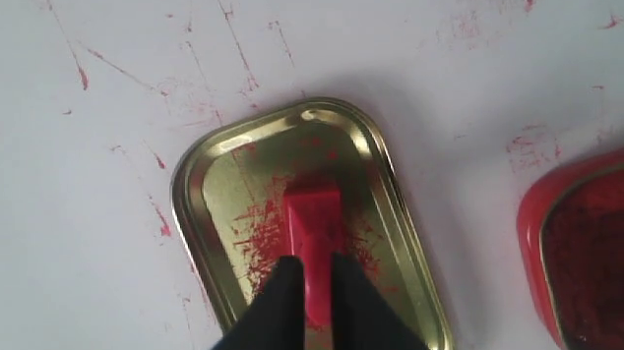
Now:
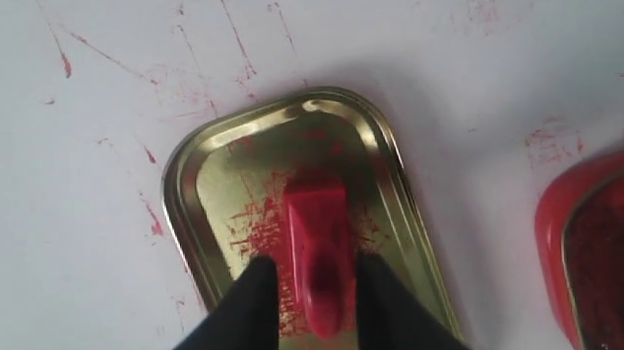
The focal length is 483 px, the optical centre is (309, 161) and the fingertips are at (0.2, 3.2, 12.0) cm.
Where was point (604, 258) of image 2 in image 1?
[581, 256]
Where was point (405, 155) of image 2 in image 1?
[396, 161]
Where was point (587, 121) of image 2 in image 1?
[563, 129]
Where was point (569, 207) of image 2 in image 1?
[546, 208]
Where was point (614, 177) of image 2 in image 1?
[587, 179]
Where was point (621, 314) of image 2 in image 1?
[598, 308]
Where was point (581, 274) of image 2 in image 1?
[559, 271]
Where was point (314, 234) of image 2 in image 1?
[312, 234]
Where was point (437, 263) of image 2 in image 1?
[426, 261]
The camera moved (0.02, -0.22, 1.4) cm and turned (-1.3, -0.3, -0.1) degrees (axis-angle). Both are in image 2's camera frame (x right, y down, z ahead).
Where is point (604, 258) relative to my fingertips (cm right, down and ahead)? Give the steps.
Same point in image 1: (581, 256)
Lens distortion: small
Without the rotation = (581, 256) rotated by (1.3, 0.3, 0.1) degrees = (583, 245)
Parallax in x = 583 - 604 = -21 px
Pixels from centre = 583 - 309 = 274 px
Depth = (focal length * move right - pixels from centre * move ahead) / parallax = (483 * 0.02 - 274 * 1.4) / (-21) = (9.66 - 383.6) / (-21) = -373.94 / (-21) = 17.8 cm
Right of the camera ~ 10.7 cm
Down from the camera ~ 3.5 cm
From the fingertips = (right, down, depth) - fingertips = (10.7, 3.5, 17.8) - (0.2, 3.2, 12.0) = (10.5, 0.3, 5.8) cm
Between the fingers? no
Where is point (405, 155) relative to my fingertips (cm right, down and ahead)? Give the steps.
Same point in image 1: (396, 161)
Lens distortion: small
Without the rotation = (396, 161) rotated by (1.3, 0.3, 0.1) degrees = (399, 150)
Parallax in x = 399 - 405 = -6 px, too small to triangulate
Depth by eye ~ 17.9 cm
Right of the camera = (x - centre x) * depth / focal length = (405 - 309) * 17.9 / 483 = 3.6 cm
Down from the camera = (y - centre y) * depth / focal length = (155 - 161) * 17.9 / 483 = -0.2 cm
From the fingertips = (right, down, depth) - fingertips = (3.6, -0.2, 17.9) - (0.2, 3.2, 12.0) = (3.4, -3.4, 5.9) cm
Between the fingers? no
